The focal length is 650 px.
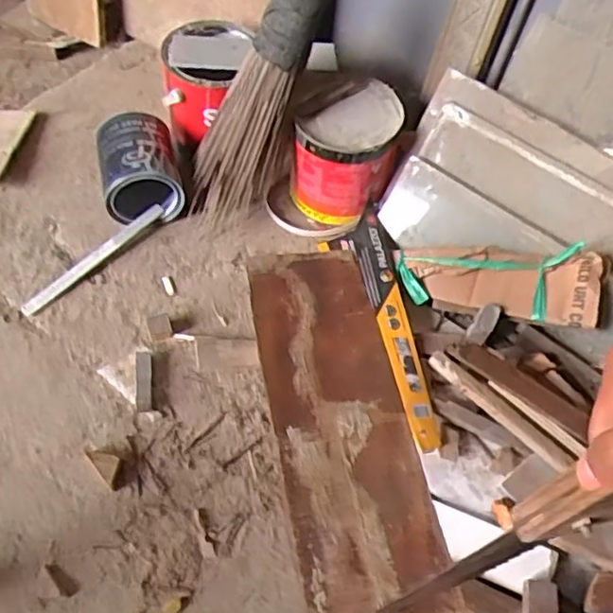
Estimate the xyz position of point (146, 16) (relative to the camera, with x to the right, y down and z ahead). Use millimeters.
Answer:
(-271, -490, 1094)

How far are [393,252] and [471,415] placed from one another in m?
0.244

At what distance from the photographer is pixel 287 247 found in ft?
3.120

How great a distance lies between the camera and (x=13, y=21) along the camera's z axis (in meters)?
1.162

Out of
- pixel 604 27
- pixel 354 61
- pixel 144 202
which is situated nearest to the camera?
pixel 604 27

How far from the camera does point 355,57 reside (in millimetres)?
996

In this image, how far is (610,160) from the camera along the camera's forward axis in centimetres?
80.8

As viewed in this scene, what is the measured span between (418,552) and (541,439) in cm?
33.7

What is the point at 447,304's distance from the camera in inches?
34.35

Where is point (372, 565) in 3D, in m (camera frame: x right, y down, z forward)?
(0.051, 0.201, 0.503)

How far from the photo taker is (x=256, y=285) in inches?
25.10

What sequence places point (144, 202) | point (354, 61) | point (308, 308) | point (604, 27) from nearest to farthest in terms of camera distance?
point (308, 308), point (604, 27), point (144, 202), point (354, 61)

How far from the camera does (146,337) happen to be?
2.766 ft

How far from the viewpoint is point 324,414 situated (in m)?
0.567

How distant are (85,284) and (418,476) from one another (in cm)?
53.7

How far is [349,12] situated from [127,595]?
2.630ft

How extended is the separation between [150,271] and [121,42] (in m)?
0.516

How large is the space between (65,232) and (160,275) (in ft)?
0.505

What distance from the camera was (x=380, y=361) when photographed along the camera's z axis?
611 mm

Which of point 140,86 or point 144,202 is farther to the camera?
point 140,86

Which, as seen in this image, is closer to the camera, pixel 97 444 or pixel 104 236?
pixel 97 444

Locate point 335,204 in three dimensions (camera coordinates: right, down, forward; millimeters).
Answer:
(42, -147, 934)
